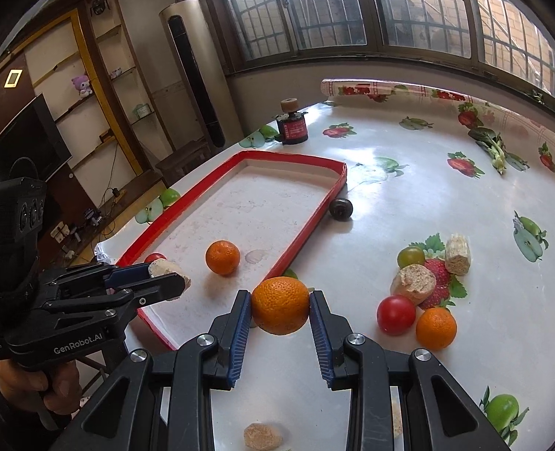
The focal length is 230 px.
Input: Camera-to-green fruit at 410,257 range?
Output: Its depth is about 18.1 cm.
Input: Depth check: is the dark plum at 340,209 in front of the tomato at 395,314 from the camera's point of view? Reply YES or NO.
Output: NO
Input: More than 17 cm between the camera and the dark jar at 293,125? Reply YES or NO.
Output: YES
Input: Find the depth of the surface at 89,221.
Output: Its depth is about 137.0 cm.
